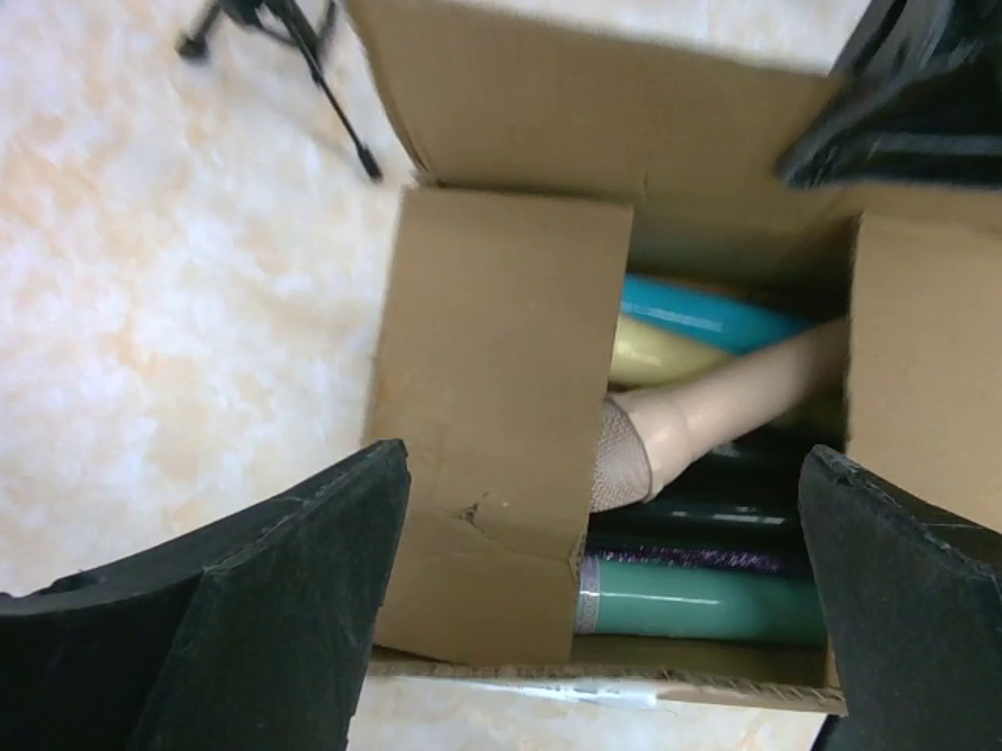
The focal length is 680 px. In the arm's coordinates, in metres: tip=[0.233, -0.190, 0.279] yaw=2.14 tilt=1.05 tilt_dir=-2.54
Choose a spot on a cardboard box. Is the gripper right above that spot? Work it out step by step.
Cardboard box: at (597, 144)
Where the gripper would land: (612, 480)
Offset right in the image ≈ -0.003 m
Offset up in the image ≈ 0.120 m
Image right, in the arm's axes = (cos(yaw), sin(yaw)) = (cos(2.14), sin(2.14)) = (-0.539, 0.842)
Image up, in the arm's axes = (-sin(yaw), cos(yaw)) = (-0.842, -0.539)
Move = offset right · image right + offset up · image up = -0.003 · (-0.539, 0.842) + 0.120 · (-0.842, -0.539) = (-0.099, -0.067) m
Goal = tip + move = (0.233, -0.190) + (-0.099, -0.067) = (0.134, -0.257) m
Distance to move = √((-0.099)² + (-0.067)²) = 0.120 m
Lined up (within 0.02 m)? 0.120 ≥ 0.02, so no
